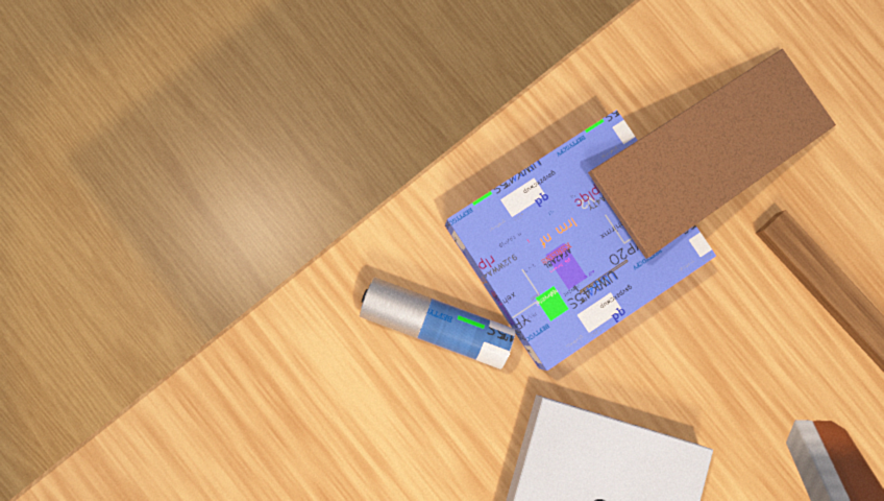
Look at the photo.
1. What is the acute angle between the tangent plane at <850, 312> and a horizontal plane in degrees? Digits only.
0
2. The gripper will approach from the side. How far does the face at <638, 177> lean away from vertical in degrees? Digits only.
76
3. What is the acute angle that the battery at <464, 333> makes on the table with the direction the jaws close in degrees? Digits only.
19
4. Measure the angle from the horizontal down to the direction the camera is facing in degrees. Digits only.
83
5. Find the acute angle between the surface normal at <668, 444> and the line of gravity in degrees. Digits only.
1
